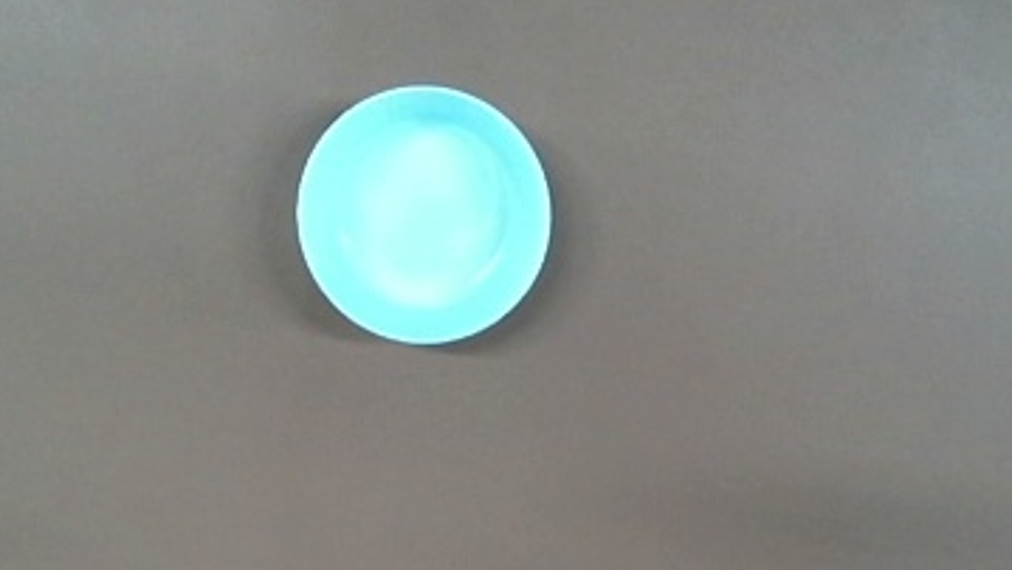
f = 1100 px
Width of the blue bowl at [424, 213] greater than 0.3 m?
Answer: No
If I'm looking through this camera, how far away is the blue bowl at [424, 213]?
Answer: 55.5 cm
